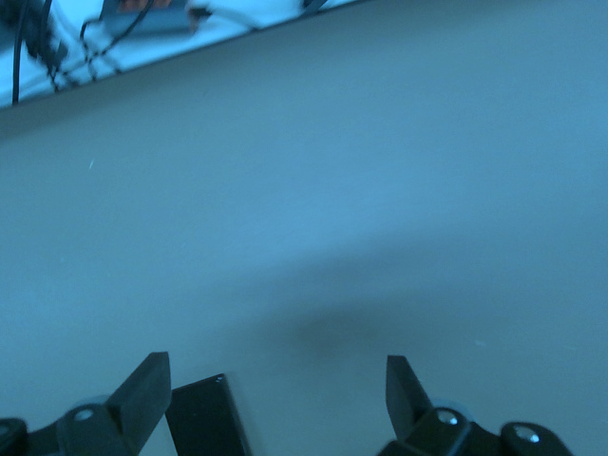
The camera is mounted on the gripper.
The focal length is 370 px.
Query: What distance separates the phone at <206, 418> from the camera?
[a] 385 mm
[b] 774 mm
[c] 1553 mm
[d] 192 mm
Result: [a] 385 mm
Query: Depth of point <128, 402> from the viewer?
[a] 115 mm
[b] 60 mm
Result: [a] 115 mm
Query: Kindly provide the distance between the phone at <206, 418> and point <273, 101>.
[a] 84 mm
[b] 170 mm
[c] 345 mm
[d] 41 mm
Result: [c] 345 mm
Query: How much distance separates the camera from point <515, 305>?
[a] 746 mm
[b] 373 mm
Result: [b] 373 mm
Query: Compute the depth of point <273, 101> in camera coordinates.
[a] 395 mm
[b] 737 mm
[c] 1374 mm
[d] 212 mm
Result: [a] 395 mm
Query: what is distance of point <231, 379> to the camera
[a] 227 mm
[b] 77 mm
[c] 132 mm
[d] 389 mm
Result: [d] 389 mm
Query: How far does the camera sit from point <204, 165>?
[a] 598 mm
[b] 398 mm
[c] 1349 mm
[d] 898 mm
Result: [b] 398 mm
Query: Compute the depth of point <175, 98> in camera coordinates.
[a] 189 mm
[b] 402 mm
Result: [b] 402 mm
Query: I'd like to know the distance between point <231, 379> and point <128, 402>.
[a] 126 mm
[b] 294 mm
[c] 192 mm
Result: [b] 294 mm
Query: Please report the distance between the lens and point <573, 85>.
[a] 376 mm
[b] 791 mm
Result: [a] 376 mm
